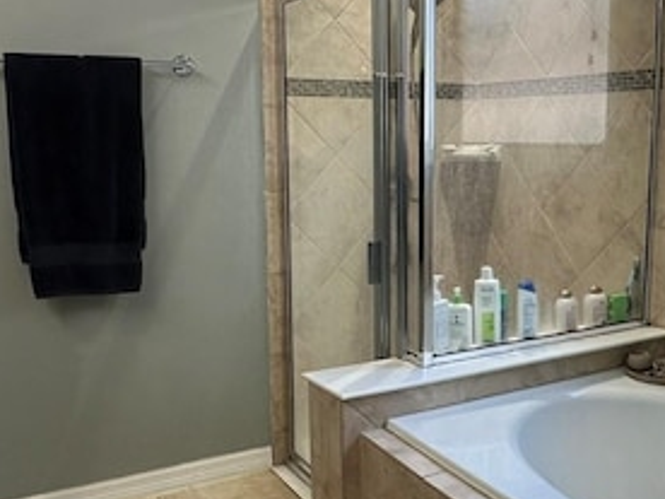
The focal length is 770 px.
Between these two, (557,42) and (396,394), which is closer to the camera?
(396,394)

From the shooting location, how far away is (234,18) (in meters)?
2.61

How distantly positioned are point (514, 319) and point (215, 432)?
1.19 metres

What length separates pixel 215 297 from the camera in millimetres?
2708

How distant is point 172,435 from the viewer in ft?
8.93

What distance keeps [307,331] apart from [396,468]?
1075 mm

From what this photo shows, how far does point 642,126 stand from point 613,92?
0.47 ft

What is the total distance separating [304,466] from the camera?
2797 millimetres

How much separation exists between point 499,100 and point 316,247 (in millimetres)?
793

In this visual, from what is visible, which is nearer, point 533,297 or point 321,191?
point 533,297

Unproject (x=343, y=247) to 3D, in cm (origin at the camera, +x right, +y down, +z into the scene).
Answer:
(4, -1, 249)

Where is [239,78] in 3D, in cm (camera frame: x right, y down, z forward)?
(-30, -57, 264)

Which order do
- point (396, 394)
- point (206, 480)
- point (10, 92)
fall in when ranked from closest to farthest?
point (396, 394)
point (10, 92)
point (206, 480)

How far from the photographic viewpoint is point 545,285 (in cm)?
231

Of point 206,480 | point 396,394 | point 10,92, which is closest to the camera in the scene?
point 396,394

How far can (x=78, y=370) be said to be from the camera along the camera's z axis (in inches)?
101

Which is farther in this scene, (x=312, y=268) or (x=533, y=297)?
(x=312, y=268)

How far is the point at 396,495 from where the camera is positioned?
1.71m

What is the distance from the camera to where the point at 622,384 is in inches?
82.0

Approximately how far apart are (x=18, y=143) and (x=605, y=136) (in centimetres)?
174

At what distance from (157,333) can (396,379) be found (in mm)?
1018

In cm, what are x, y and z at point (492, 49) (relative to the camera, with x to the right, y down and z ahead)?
(48, -60, 227)

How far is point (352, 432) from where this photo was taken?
1.86 m
